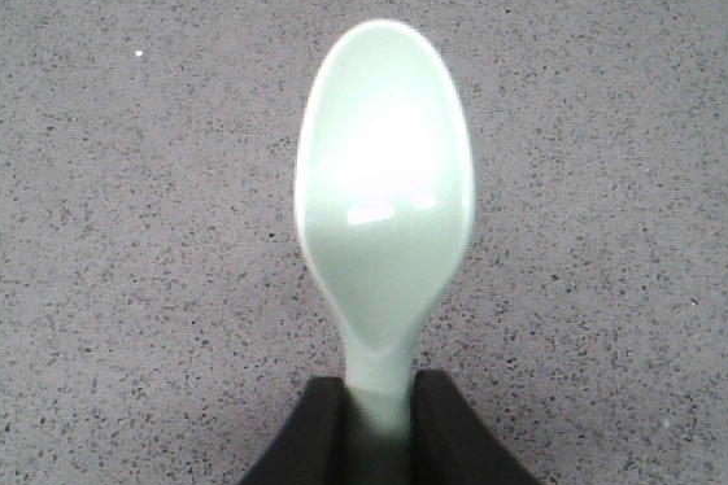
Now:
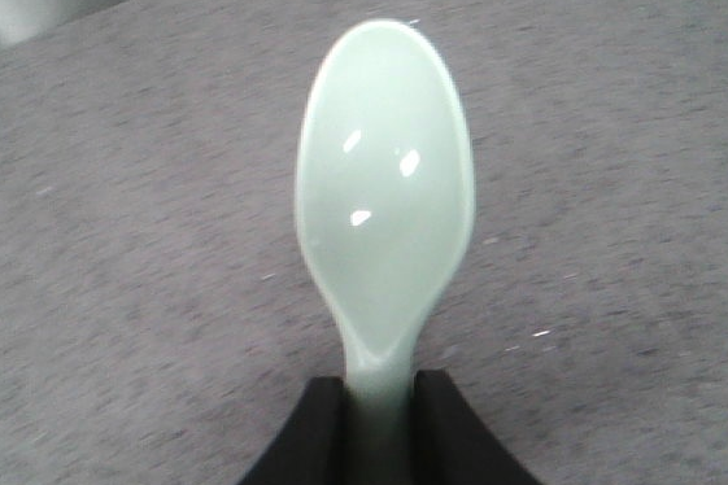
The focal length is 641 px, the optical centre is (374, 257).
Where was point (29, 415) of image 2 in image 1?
[608, 152]
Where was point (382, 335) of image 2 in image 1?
moved
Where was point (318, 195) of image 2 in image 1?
moved
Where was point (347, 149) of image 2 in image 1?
moved
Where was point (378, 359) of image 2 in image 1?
moved
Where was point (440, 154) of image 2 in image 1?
moved
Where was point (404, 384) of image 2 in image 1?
moved
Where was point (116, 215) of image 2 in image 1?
[695, 14]
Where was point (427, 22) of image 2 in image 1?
out of view
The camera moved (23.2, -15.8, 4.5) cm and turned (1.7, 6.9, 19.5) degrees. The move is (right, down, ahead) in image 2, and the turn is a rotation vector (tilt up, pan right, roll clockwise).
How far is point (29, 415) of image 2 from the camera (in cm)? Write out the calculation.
Same point in image 1: (608, 152)
Lens distortion: small
Without the rotation = (608, 152) rotated by (-1.7, -6.9, -19.5) degrees = (481, 118)
Disparity in x = 481 - 29 = 452 px
Pixels from centre = 481 - 374 = 107 px
Depth = (focal length × move right - pixels from centre × move ahead) / disparity = (641 × 23.2 - 107 × 4.5) / 452 = (14871.2 - 481.5) / 452 = 14389.7 / 452 = 31.8 cm
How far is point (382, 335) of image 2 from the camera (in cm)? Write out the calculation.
Same point in image 1: it moved, so can't triangulate
Estimated depth ≈ 12.2 cm
